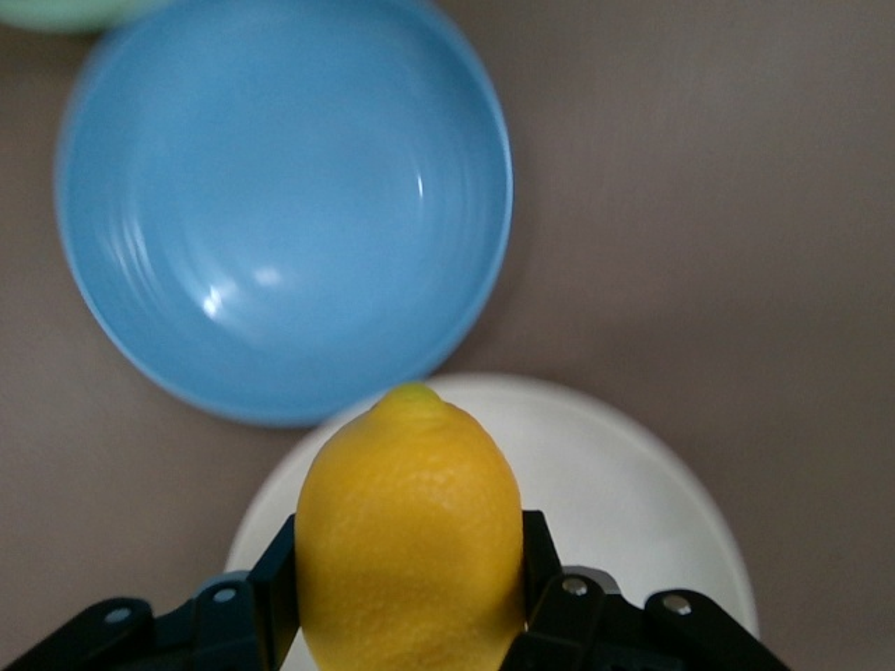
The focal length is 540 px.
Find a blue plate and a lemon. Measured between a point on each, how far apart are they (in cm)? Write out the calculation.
Blue plate: at (284, 174), depth ≈ 24.5 cm
Lemon: at (409, 513), depth ≈ 12.8 cm
Difference in the image plane ≈ 13.3 cm
Depth difference = 24.5 − 12.8 = 11.7 cm
Distance = √(difference in the image plane² + depth difference²) = √(13.3² + 11.7²) = 17.7 cm
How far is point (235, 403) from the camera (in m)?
0.227
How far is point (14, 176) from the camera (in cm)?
26.0
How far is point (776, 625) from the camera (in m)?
0.246
